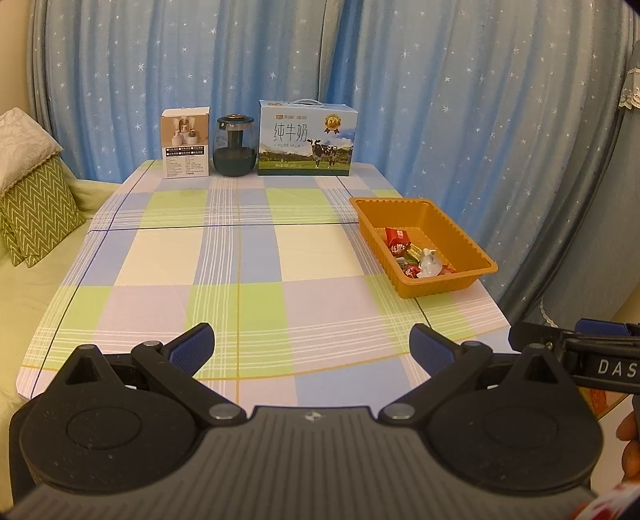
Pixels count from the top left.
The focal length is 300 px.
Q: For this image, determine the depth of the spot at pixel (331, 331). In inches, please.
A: 16.3 inches
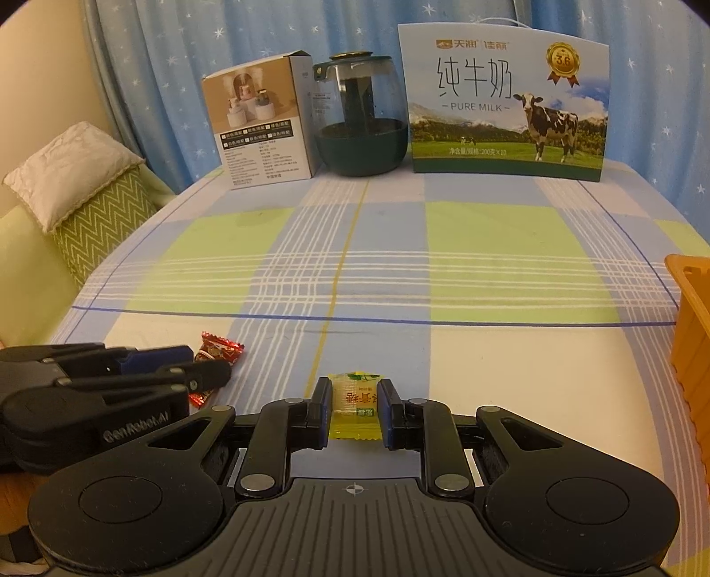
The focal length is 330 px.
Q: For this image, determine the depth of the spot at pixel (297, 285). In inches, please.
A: 10.3 inches
